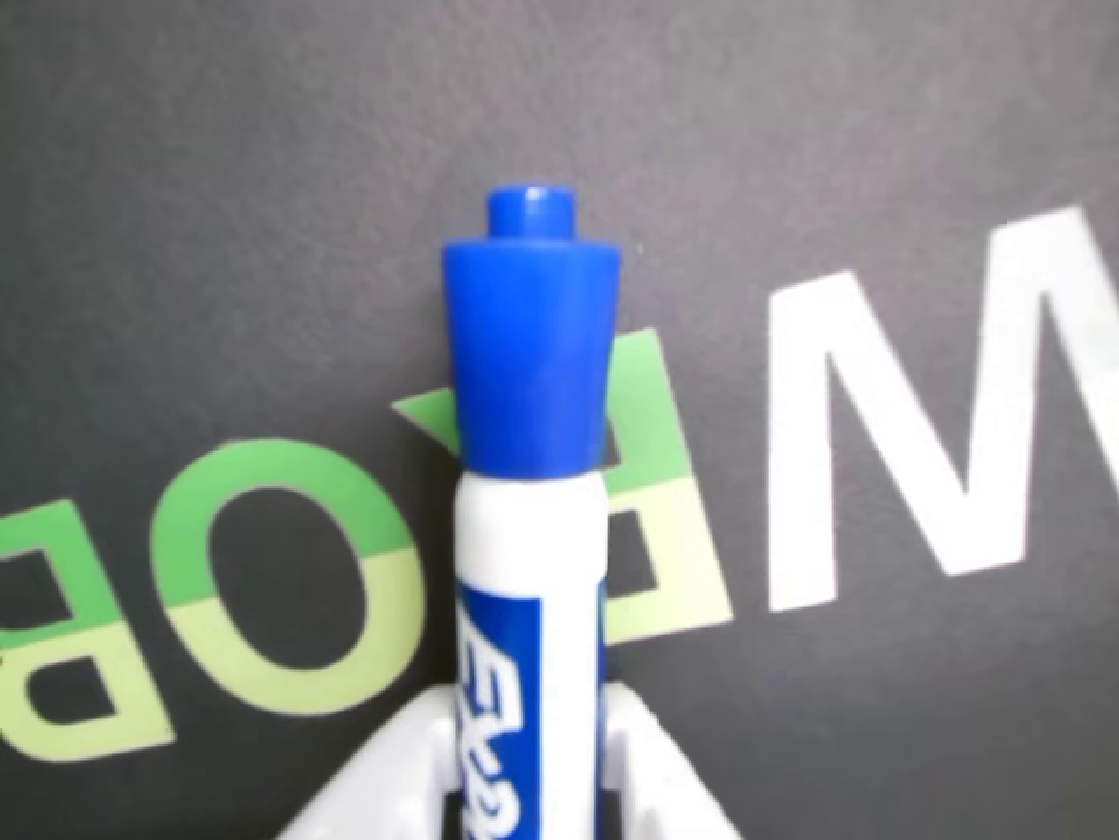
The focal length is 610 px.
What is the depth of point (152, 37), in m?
0.068
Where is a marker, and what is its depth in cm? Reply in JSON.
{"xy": [530, 289], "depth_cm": 5.2}
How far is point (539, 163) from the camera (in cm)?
6.8
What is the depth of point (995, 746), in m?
0.079
